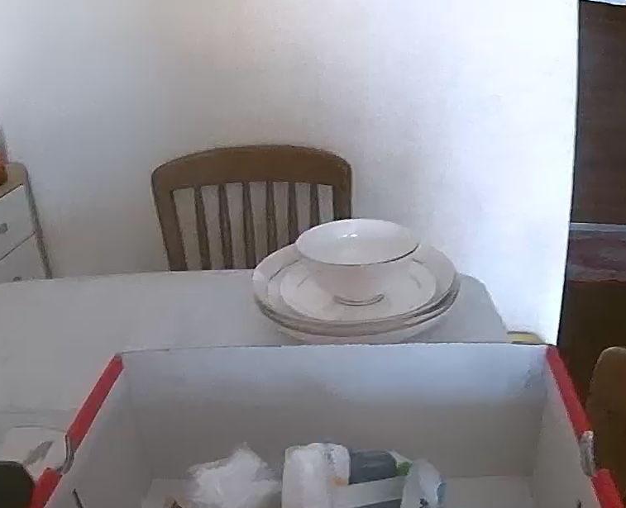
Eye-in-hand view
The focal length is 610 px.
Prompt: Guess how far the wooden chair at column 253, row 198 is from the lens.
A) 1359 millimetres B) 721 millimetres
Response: A) 1359 millimetres

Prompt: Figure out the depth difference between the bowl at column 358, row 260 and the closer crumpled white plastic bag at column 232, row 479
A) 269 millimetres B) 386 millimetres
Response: A) 269 millimetres

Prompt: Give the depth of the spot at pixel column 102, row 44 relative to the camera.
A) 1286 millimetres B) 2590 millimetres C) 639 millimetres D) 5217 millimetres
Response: A) 1286 millimetres

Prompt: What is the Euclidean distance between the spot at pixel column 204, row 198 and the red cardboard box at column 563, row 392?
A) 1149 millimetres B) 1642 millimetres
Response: A) 1149 millimetres

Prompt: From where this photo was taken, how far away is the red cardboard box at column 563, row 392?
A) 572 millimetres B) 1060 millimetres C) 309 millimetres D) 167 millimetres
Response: C) 309 millimetres

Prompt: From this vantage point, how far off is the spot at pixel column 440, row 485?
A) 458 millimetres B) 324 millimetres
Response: B) 324 millimetres

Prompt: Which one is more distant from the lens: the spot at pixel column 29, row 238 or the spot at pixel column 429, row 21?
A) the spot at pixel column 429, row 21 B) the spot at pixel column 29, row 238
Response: B) the spot at pixel column 29, row 238

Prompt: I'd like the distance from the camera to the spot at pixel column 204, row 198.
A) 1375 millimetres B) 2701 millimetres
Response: A) 1375 millimetres

